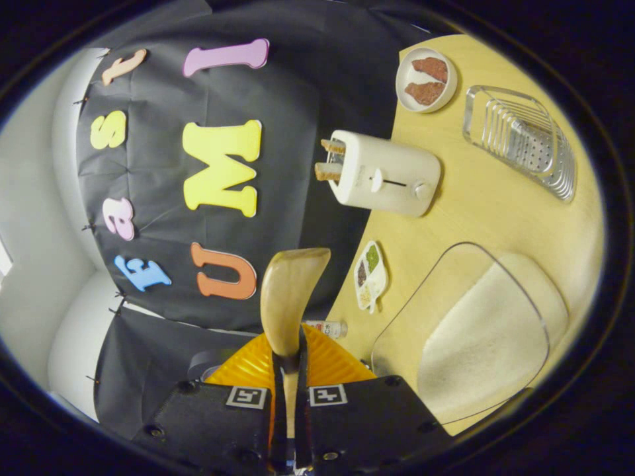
> Check which of point (137,282) and point (295,86) is farther from the camera.
Point (137,282).
> Give me the range from the camera to point (360,371). I need it in centimetres. Round it.
8cm.
> Tell me the distance from the viewpoint to point (206,290). I need it in centimetres. Round it.
91cm.
> which is deeper point (123,273) or point (301,402)
Point (123,273).
> How far does the camera sit from point (442,299), in centimetres? Round it.
29cm.
